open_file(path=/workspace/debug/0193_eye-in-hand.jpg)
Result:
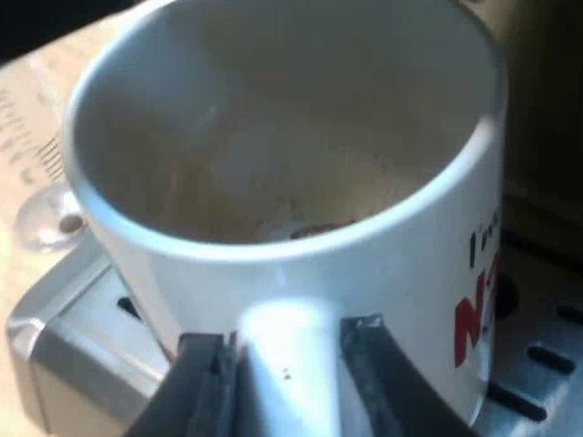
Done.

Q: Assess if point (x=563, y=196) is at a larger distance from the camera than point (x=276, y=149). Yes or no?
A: yes
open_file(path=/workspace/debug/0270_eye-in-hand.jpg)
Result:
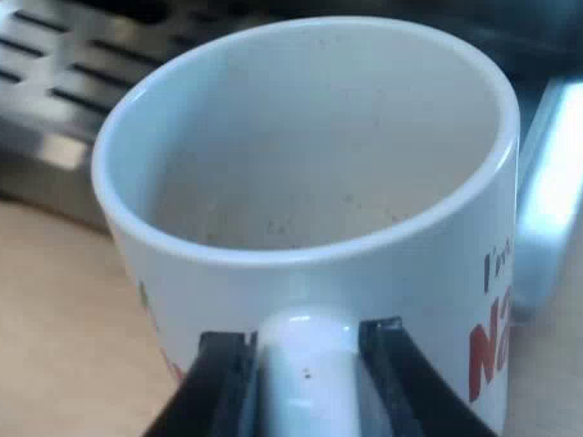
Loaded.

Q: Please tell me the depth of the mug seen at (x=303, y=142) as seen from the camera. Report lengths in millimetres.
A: 191 millimeters
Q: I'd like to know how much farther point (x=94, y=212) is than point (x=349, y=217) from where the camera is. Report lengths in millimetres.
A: 124 millimeters
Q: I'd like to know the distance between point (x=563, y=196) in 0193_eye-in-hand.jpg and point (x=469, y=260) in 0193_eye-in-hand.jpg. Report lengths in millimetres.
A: 99 millimeters
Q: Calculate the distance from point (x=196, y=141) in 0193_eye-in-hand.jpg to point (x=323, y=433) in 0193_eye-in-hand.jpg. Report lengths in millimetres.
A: 96 millimeters
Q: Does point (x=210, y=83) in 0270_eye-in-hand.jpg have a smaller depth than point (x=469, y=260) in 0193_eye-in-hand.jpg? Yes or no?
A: no
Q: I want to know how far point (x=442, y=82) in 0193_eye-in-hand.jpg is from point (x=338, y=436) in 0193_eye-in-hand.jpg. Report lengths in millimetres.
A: 87 millimeters
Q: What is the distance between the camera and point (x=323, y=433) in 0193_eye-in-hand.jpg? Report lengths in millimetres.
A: 104 millimeters
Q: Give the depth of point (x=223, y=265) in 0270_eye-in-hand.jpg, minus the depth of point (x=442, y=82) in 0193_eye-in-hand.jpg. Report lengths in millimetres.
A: -36 millimeters
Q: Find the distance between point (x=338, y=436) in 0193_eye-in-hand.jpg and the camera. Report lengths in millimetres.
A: 103 millimeters
